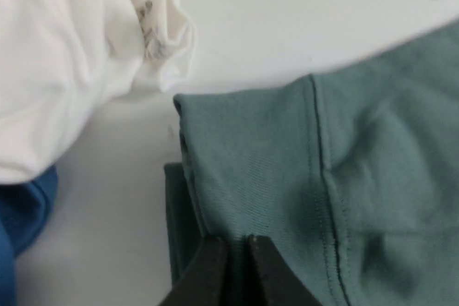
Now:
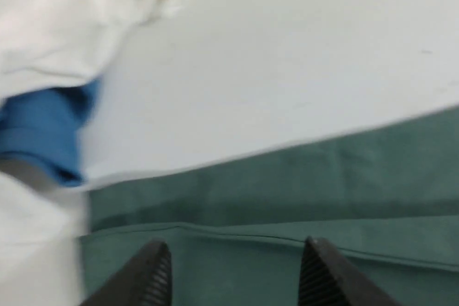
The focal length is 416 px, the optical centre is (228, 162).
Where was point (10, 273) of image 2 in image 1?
out of view
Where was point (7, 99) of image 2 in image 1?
out of view
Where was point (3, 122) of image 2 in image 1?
out of view
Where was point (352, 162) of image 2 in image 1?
out of view
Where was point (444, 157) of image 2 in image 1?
out of view
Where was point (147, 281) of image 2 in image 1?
on the gripper
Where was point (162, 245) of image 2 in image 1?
on the gripper
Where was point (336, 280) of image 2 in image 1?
on the gripper
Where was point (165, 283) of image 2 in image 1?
on the gripper
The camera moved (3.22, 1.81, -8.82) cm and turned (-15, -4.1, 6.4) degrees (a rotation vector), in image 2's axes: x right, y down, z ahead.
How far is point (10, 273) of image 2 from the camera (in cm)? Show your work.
In image 1: out of view, so can't triangulate
Estimated depth ≈ 23.8 cm
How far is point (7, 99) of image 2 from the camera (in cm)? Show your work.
In image 1: out of view, so can't triangulate
Estimated depth ≈ 22.1 cm
